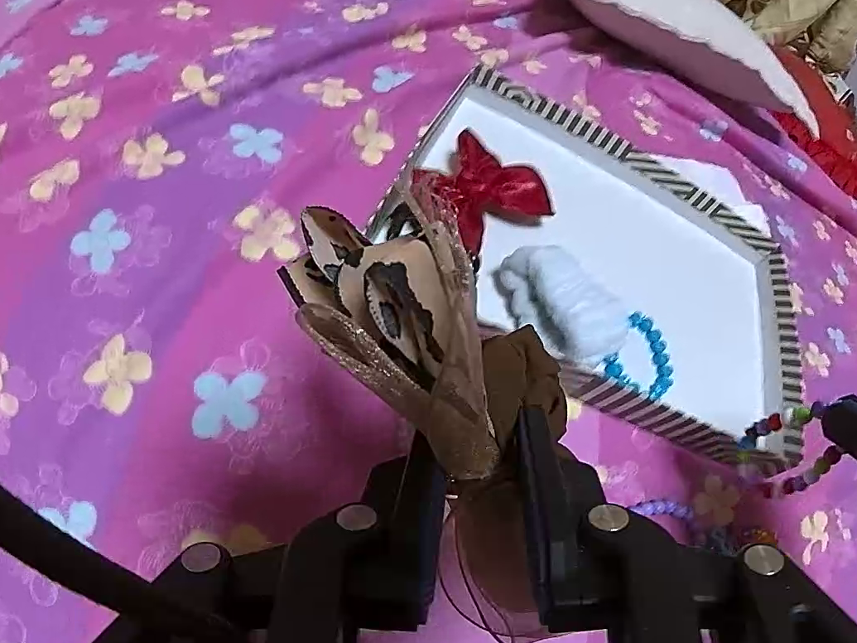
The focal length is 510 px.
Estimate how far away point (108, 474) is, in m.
0.177
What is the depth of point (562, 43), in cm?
52.4
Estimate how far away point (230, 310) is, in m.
0.246
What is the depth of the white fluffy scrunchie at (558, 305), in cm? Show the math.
Physical span ≈ 8.3 cm
Edges: (508, 256), (612, 355)
Span in the image = √((612 − 508)² + (355 − 256)²) = 144 px
Depth = focal length × physical span ÷ span in the image = 510 × 8.3 ÷ 144 = 29.4 cm
